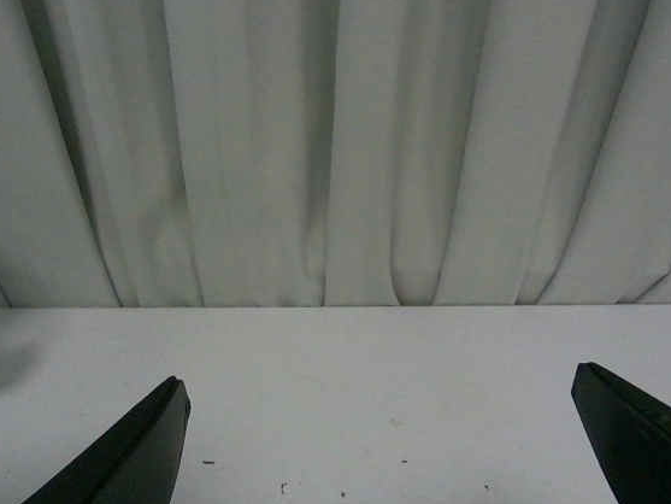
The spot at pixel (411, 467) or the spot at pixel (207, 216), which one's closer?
The spot at pixel (411, 467) is nearer the lens.
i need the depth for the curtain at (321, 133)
Close to 46.3 cm.
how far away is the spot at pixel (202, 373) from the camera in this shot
47.7 cm, roughly.
